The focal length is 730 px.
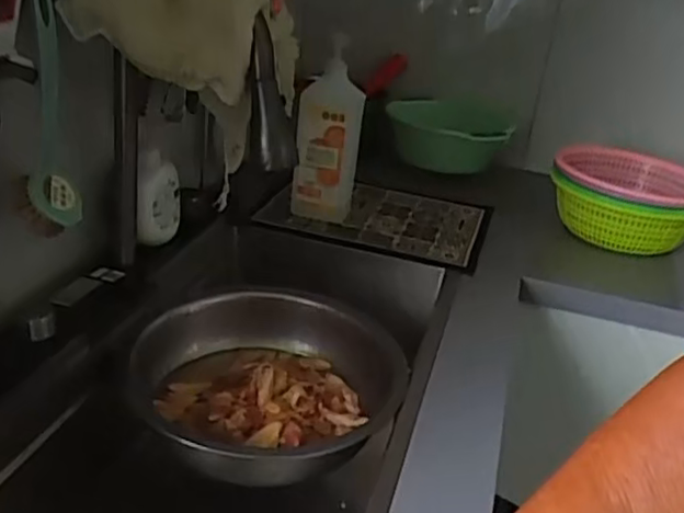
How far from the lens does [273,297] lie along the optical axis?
3.372ft

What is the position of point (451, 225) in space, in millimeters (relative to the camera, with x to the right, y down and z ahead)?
(182, -52, 1224)

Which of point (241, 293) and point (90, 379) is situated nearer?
point (90, 379)

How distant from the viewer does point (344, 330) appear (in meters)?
1.019

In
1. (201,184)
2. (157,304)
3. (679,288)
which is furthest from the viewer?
(679,288)

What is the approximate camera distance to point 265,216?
1.249 meters

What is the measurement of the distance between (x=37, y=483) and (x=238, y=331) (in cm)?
31.3

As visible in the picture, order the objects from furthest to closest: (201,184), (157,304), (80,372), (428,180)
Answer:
(428,180) → (201,184) → (157,304) → (80,372)

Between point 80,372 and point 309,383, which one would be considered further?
point 309,383

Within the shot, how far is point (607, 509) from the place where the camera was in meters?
0.324

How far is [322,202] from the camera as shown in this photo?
1203 millimetres

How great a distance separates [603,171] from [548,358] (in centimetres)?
37.7

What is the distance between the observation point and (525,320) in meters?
1.141

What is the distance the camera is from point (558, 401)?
4.069 feet

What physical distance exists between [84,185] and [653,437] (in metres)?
0.746

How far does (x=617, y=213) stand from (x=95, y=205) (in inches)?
31.51

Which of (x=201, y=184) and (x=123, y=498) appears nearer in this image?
(x=123, y=498)

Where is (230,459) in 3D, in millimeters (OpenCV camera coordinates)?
(-114, 208, 750)

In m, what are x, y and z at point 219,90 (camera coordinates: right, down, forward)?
(-0.127, -0.173, 0.762)

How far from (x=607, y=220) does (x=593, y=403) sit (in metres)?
0.319

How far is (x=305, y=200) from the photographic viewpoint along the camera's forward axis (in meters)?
1.212

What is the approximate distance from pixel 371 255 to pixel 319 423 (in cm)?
36.7

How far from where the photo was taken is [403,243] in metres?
1.157
